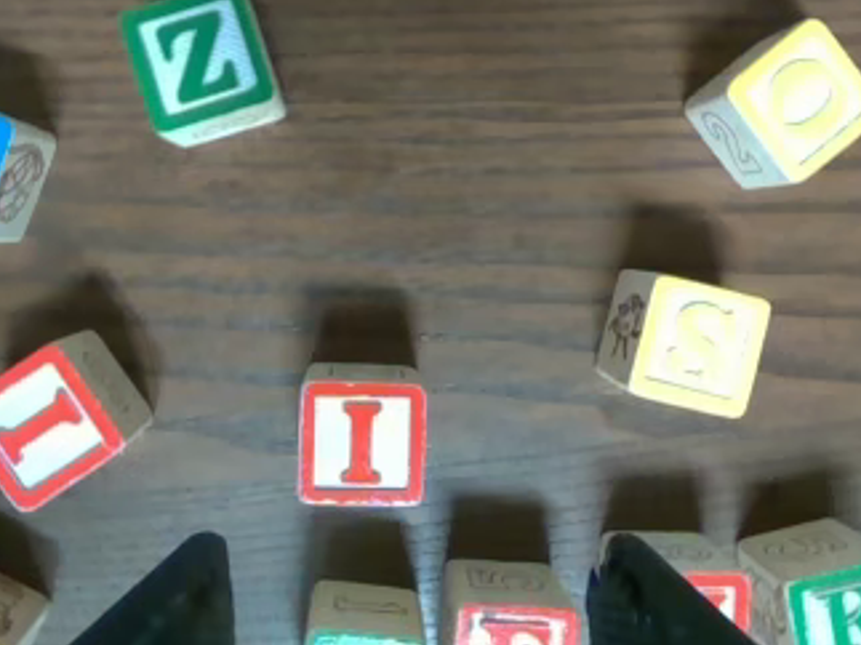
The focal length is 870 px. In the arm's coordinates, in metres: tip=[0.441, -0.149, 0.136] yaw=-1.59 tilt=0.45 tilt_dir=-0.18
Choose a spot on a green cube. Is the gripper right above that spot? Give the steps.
Green cube: pixel (195, 41)
Where the gripper would land: (365, 412)
Offset right in the picture ≈ -0.041 m
Offset up in the picture ≈ 0.086 m
Picture right, in the arm's axes = (cos(yaw), sin(yaw)) = (cos(-1.59), sin(-1.59)) = (-0.019, -1.000)
Picture up, in the arm's axes = (-sin(yaw), cos(yaw)) = (1.000, -0.019)
Move = offset right * picture right + offset up * picture up = -0.041 * (-0.019, -1.000) + 0.086 * (1.000, -0.019) = (0.087, 0.039) m
New position = tip + move = (0.441, -0.149) + (0.087, 0.039) = (0.528, -0.110) m
Length of the move = sqrt(0.087^2 + 0.039^2) = 0.095 m
Lined up (within 0.02 m)? 0.095 >= 0.02, so no
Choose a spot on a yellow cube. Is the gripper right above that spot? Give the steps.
Yellow cube: pixel (787, 107)
Where the gripper would land: (365, 412)
Offset right in the picture ≈ 0.101 m
Offset up in the picture ≈ 0.074 m
Picture right, in the arm's axes = (cos(yaw), sin(yaw)) = (cos(-1.59), sin(-1.59)) = (-0.019, -1.000)
Picture up, in the arm's axes = (-sin(yaw), cos(yaw)) = (1.000, -0.019)
Move = offset right * picture right + offset up * picture up = 0.101 * (-0.019, -1.000) + 0.074 * (1.000, -0.019) = (0.072, -0.102) m
New position = tip + move = (0.441, -0.149) + (0.072, -0.102) = (0.513, -0.251) m
Length of the move = sqrt(0.072^2 + (-0.102)^2) = 0.125 m
Lined up (within 0.02 m)? 0.125 >= 0.02, so no
